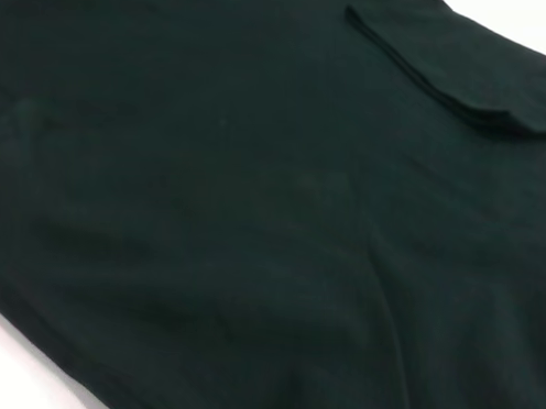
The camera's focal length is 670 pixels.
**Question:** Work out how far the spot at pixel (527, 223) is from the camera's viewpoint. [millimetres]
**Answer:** 377 millimetres, roughly.

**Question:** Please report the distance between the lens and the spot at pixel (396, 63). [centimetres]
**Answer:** Close to 47.9 centimetres.

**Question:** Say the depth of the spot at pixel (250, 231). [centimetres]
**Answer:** Approximately 31.9 centimetres.

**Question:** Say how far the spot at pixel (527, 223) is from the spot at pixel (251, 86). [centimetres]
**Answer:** Around 17.7 centimetres, point to point.

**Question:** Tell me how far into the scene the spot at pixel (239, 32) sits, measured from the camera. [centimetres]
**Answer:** Its depth is about 44.9 centimetres.

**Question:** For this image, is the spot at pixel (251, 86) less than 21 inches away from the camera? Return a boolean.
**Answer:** True

